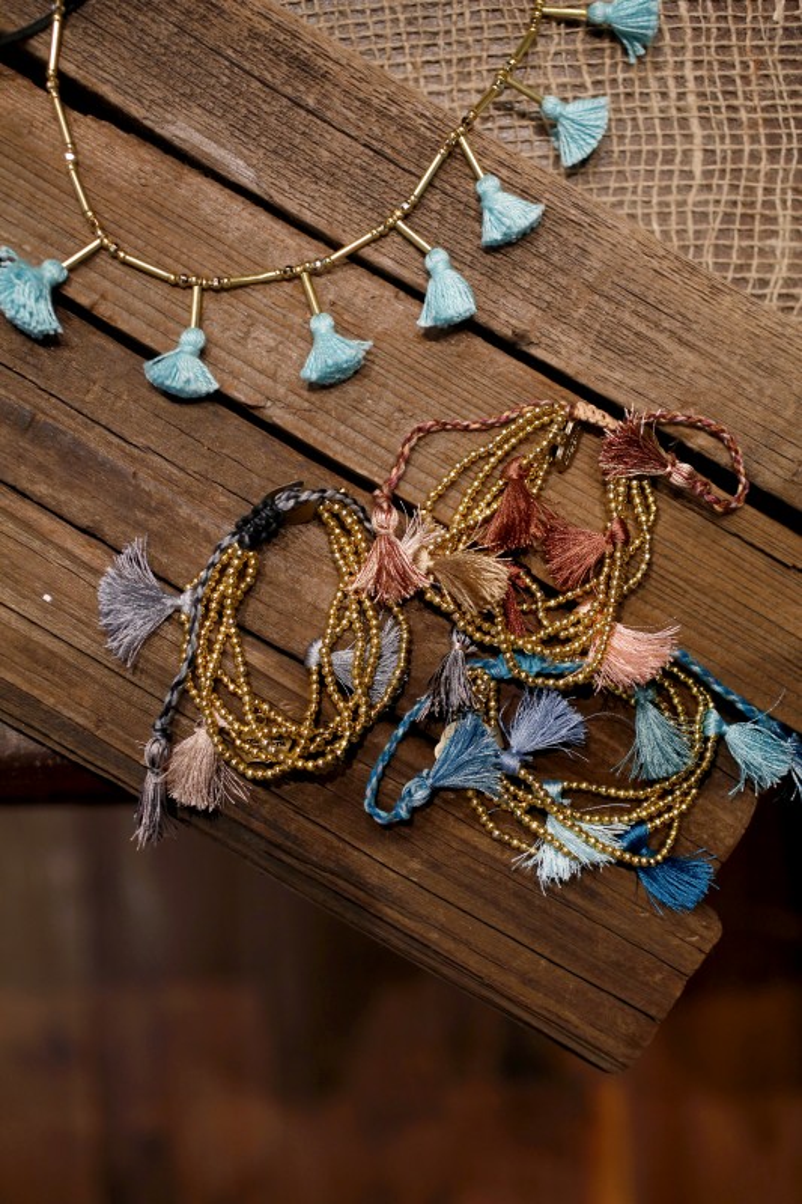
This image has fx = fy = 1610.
Query: quick q: the beaded bracelet located at (x=531, y=522) under 69cm from the cam? (Y/N)
Result: Y
Query: Give the 3D distance separating the pink tassel located at (x=393, y=559) and the blue-gray tassel located at (x=133, y=602). Use centimetres. Just the number.
Result: 6.3
Query: Checking: how far is the beaded bracelet located at (x=531, y=522) from the light blue tassel located at (x=452, y=769) in centimetres? Just the number.
Result: 6.2
Query: How far away does the turquoise tassel located at (x=655, y=741) sit from the point where this was shot in centimetres? Just the number.
Result: 38.9
Query: the depth at the teal braided cord located at (x=385, y=762) in centimetres? Just the number.
Result: 38.8
Query: Depth to the blue-gray tassel located at (x=133, y=602), please. Use centimetres. Just the number.
Result: 38.2
Query: If you measured straight from the turquoise tassel located at (x=655, y=741) to the teal braided cord located at (x=385, y=762) with a ruler, what would you get in centimetres? Just the number.
Result: 6.5
